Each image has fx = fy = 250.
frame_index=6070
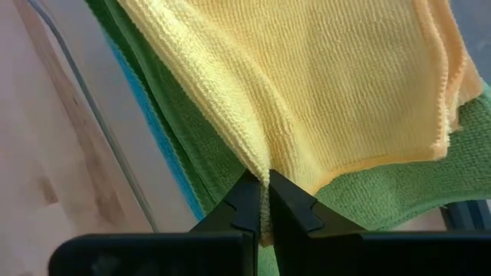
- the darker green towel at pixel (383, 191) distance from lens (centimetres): 15.0
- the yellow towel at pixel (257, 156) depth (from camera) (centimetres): 9.6
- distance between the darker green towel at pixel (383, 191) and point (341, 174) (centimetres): 3.4
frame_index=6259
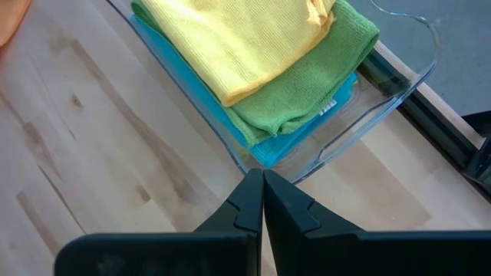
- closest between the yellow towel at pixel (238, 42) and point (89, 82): yellow towel at pixel (238, 42)
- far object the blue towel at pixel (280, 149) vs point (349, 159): point (349, 159)
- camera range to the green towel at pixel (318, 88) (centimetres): 23.2
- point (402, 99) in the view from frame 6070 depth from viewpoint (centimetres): 13.5
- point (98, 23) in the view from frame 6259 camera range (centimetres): 31.3
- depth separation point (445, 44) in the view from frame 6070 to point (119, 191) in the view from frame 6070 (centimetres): 4.9
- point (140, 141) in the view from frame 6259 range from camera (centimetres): 29.1
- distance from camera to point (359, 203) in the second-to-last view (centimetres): 14.7
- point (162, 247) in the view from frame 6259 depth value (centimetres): 3.5
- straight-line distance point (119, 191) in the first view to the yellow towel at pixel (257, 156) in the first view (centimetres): 13.7
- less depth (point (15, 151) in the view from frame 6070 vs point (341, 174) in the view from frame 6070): point (341, 174) in the view from frame 6070
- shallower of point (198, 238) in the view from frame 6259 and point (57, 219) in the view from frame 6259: point (198, 238) in the view from frame 6259
